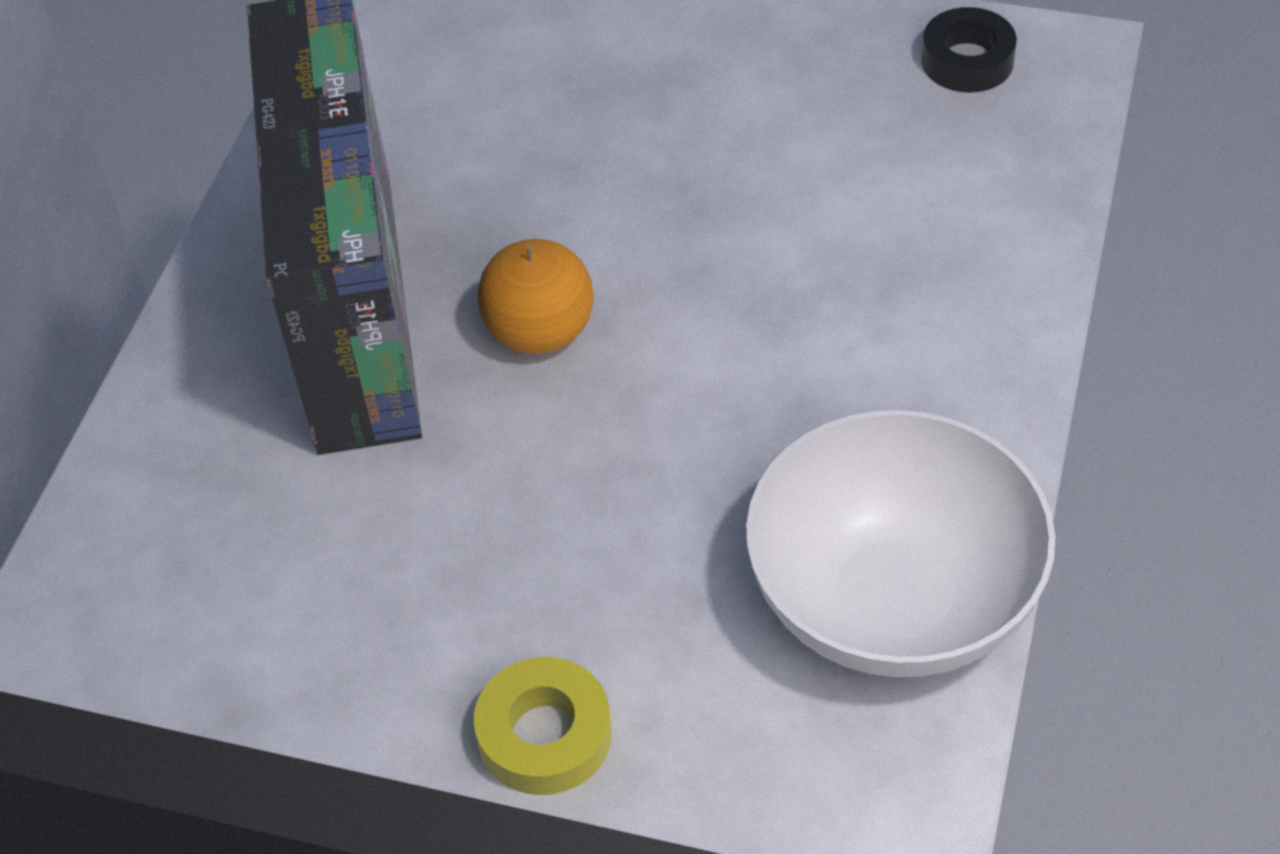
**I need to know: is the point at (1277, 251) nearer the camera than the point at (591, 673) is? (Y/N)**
N.

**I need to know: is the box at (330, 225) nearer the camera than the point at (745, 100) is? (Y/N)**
Y.

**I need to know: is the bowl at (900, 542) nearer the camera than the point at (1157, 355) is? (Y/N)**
Y.

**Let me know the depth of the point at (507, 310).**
43.7 in.

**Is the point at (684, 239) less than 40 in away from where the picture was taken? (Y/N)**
N.

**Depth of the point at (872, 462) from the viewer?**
41.6 in.

